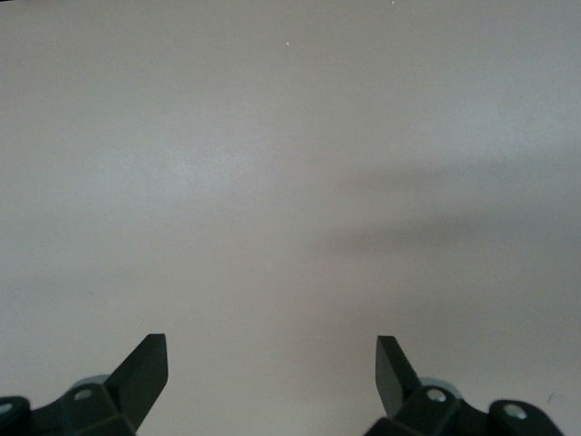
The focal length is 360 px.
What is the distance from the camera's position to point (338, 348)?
56.4cm

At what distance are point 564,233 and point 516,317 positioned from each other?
14.3 cm

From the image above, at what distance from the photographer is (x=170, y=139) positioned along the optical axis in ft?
1.76

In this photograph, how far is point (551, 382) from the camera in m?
0.55

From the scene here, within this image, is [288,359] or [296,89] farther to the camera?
[288,359]

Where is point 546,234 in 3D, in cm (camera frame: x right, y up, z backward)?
(37.8, -2.5, -51.9)

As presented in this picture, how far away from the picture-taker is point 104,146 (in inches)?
21.50

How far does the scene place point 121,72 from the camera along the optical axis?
1.739 feet

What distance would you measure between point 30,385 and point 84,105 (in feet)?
1.61

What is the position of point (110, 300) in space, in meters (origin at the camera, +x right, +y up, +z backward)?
(-0.293, -0.135, -0.578)

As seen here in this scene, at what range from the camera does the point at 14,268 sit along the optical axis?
0.58 metres

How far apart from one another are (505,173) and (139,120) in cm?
54.4

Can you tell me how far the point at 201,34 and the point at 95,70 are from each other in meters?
0.17

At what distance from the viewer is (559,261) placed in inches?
20.61

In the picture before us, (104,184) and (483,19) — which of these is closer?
(483,19)

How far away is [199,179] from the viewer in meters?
0.54

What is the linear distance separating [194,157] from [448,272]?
42.2cm

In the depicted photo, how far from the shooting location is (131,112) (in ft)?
1.76

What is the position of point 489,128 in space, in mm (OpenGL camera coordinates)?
(283, 126, -502)

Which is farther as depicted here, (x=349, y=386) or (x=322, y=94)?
(x=349, y=386)

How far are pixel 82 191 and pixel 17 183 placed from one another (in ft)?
0.35
